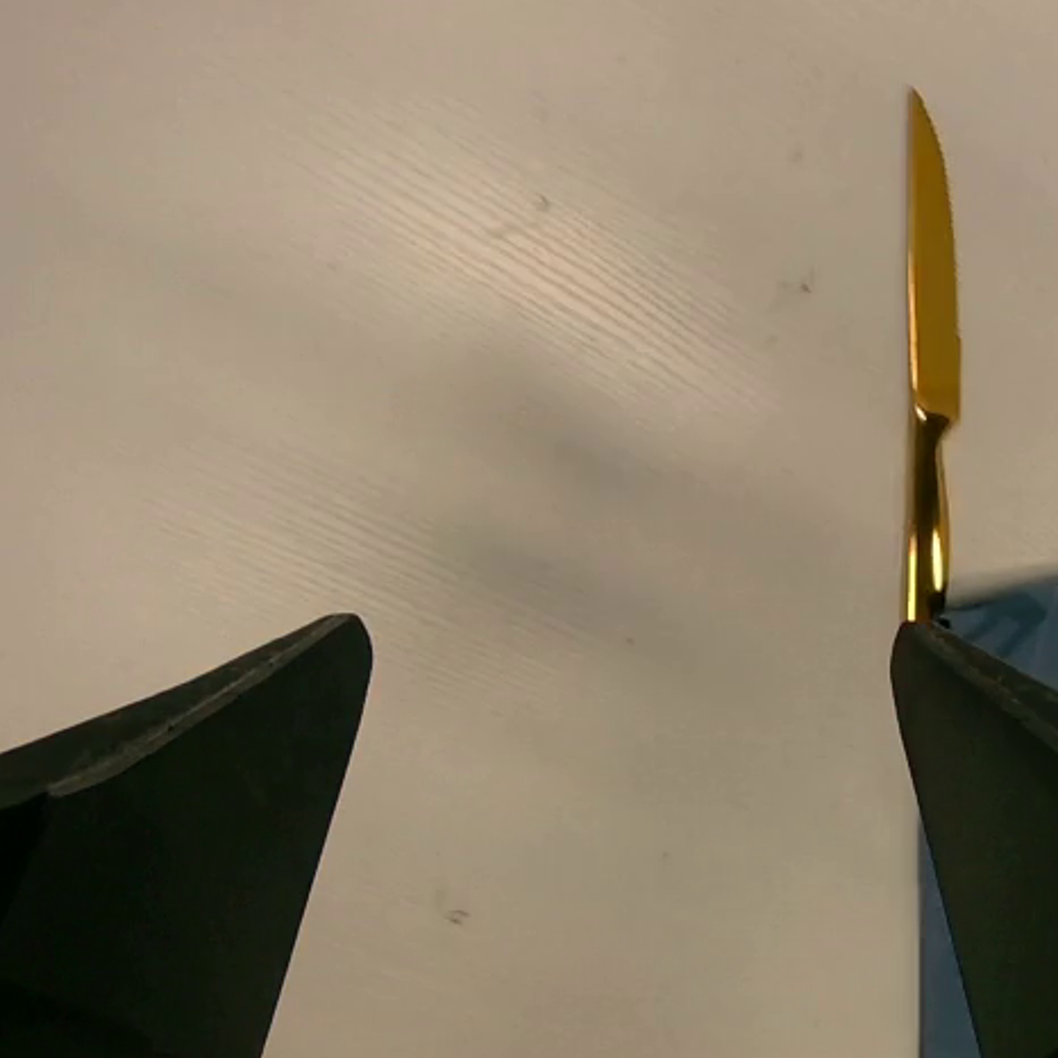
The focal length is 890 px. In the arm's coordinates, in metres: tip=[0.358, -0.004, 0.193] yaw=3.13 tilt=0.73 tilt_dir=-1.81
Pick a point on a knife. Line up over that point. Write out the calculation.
Knife: pixel (929, 362)
Going straight down, the gripper lands at: (551, 497)
Gap right in the picture ≈ 0.139 m
Gap up in the picture ≈ 0.048 m
Picture right, in the arm's axes = (cos(yaw), sin(yaw)) = (cos(3.13), sin(3.13)) = (-1.000, 0.012)
Picture up, in the arm's axes = (-sin(yaw), cos(yaw)) = (-0.012, -1.000)
Move = gap right × picture right + gap up × picture up = 0.139 × (-1.000, 0.012) + 0.048 × (-0.012, -1.000) = (-0.140, -0.046) m
Goal = tip + move = (0.358, -0.004) + (-0.140, -0.046) = (0.218, -0.050) m
Length of the move = √((-0.140)² + (-0.046)²) = 0.147 m
Lined up before the move (within 0.02 m)? 0.147 ≥ 0.02, so no
